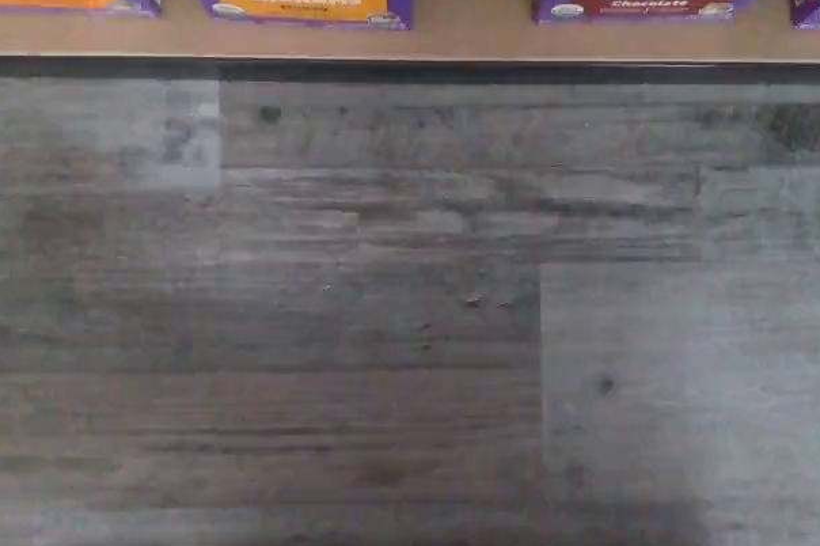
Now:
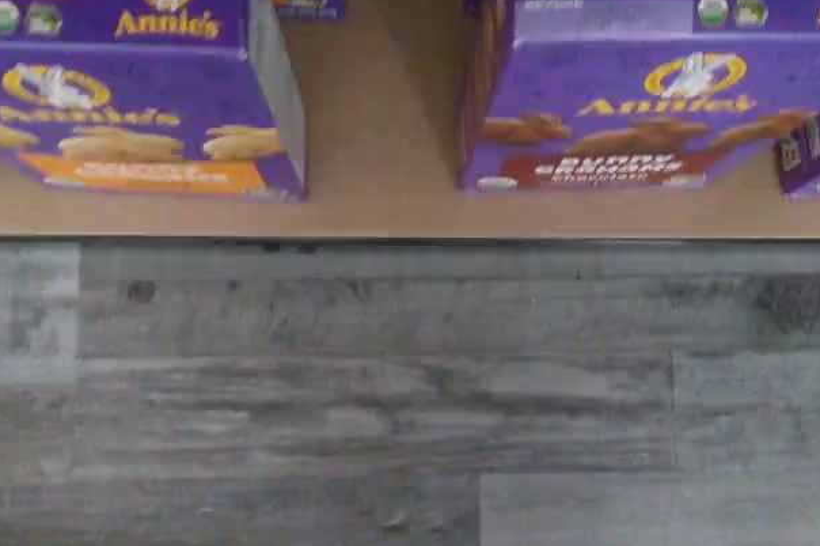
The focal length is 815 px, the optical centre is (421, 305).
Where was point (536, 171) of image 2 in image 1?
out of view
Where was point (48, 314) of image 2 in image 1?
[195, 132]
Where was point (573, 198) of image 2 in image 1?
[625, 28]
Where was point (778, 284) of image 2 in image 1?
[788, 112]
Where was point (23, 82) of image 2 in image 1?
out of view
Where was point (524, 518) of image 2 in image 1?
[576, 297]
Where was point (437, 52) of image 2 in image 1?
out of view
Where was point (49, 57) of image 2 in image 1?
out of view
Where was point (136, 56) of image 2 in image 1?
out of view
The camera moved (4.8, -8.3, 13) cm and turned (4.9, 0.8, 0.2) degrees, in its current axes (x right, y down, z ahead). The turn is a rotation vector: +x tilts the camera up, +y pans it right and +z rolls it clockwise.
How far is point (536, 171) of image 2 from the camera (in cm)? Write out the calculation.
Same point in image 1: out of view, so can't triangulate
Depth: about 41.0 cm
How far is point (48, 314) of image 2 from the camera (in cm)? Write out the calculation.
Same point in image 1: (195, 132)
Lens distortion: small
Corrected for the turn = (195, 132) rotated by (-4.9, -0.8, -0.2) degrees = (186, 204)
Shift in x = 186 - 48 = 138 px
Pixels from centre = 186 - 421 = -235 px
Depth = (focal length * move right - pixels from centre * move ahead) / shift = (815 * 4.8 - (-235) * 13) / 138 = (3912 - (-3055)) / 138 = 6967 / 138 = 50.5 cm
